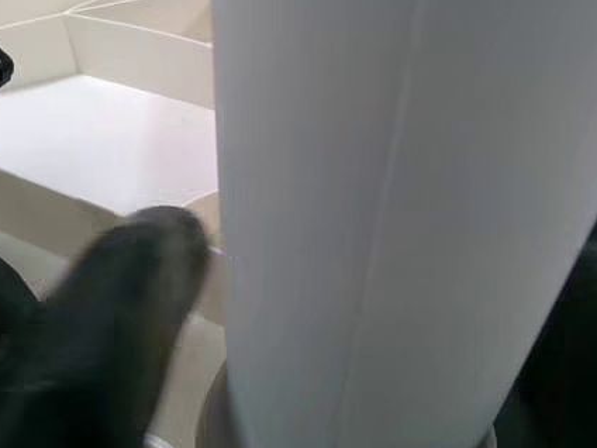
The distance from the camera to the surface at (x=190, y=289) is 7 cm.
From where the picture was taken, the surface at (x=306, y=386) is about 7 cm away.
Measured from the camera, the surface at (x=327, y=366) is 6 cm away.
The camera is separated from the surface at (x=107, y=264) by 7 cm.
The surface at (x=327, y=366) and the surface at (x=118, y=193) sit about 20 cm from each other.
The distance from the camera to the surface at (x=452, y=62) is 5 cm.
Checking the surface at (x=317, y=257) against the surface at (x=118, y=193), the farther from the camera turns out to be the surface at (x=118, y=193).
